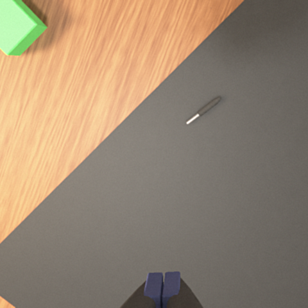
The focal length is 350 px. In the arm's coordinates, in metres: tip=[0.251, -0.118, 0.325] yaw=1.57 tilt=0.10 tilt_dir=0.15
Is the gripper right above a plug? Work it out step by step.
Plug: pixel (204, 109)
Going straight down, the gripper lands at: (174, 133)
Gap right in the picture ≈ 0.036 m
Gap up in the picture ≈ 0.029 m
Picture right, in the arm's axes = (cos(yaw), sin(yaw)) = (cos(1.57), sin(1.57)) = (0.001, 1.000)
Picture up, in the arm's axes = (-sin(yaw), cos(yaw)) = (-1.000, 0.001)
Move = gap right × picture right + gap up × picture up = 0.036 × (0.001, 1.000) + 0.029 × (-1.000, 0.001) = (-0.029, 0.036) m
Goal = tip + move = (0.251, -0.118) + (-0.029, 0.036) = (0.222, -0.082) m
Distance to move = √((-0.029)² + 0.036²) = 0.046 m
Lined up (within 0.02 m)? 0.046 ≥ 0.02, so no
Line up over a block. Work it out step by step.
Block: pixel (5, 23)
Going straight down, the gripper lands at: (174, 133)
Gap right in the picture ≈ -0.161 m
Gap up in the picture ≈ 0.123 m
Picture right, in the arm's axes = (cos(yaw), sin(yaw)) = (cos(1.57), sin(1.57)) = (0.001, 1.000)
Picture up, in the arm's axes = (-sin(yaw), cos(yaw)) = (-1.000, 0.001)
Move = gap right × picture right + gap up × picture up = -0.161 × (0.001, 1.000) + 0.123 × (-1.000, 0.001) = (-0.123, -0.161) m
Goal = tip + move = (0.251, -0.118) + (-0.123, -0.161) = (0.128, -0.279) m
Distance to move = √((-0.123)² + (-0.161)²) = 0.203 m
Lined up already (within 0.02 m)? 0.203 ≥ 0.02, so no
